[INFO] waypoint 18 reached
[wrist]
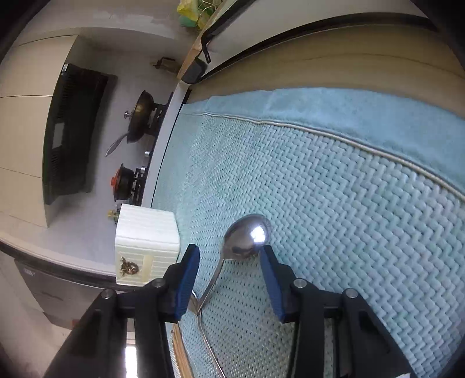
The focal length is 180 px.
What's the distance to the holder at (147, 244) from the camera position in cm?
29.4 centimetres
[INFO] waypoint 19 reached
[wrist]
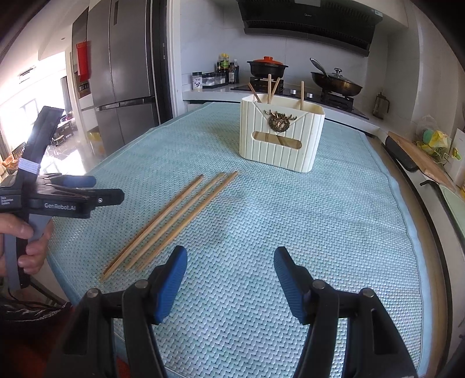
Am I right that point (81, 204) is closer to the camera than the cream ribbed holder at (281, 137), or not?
yes
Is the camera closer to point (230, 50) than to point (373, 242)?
no
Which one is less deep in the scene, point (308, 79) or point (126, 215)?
point (126, 215)
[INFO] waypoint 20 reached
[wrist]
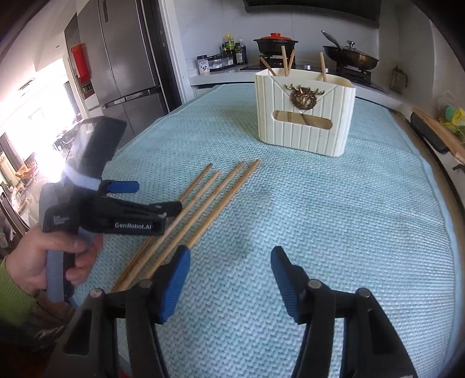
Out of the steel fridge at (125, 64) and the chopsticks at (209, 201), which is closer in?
the chopsticks
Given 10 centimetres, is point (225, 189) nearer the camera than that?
no
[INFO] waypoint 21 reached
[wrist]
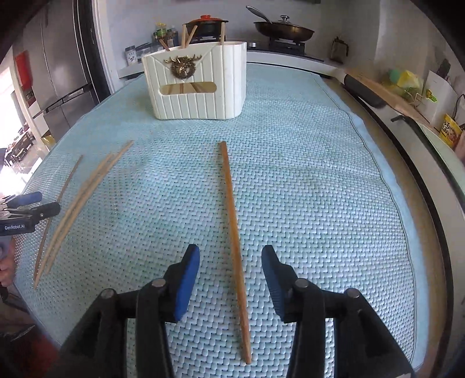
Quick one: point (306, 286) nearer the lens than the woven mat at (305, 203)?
yes
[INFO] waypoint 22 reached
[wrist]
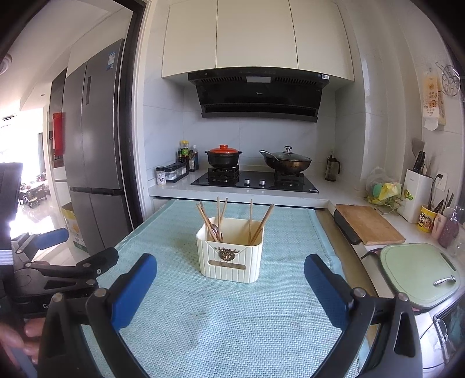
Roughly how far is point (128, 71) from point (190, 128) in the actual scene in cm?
75.3 centimetres
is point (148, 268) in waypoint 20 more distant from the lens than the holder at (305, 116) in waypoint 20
no
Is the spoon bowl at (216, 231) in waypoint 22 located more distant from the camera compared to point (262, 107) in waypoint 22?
no
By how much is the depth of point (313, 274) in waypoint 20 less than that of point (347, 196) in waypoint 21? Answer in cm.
3.0 centimetres
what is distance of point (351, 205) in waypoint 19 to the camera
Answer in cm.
26.8 centimetres
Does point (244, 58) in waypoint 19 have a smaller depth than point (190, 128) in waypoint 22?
yes
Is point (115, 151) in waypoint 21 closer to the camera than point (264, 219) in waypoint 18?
no
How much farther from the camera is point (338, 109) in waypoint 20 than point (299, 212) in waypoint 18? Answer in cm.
9.0 centimetres
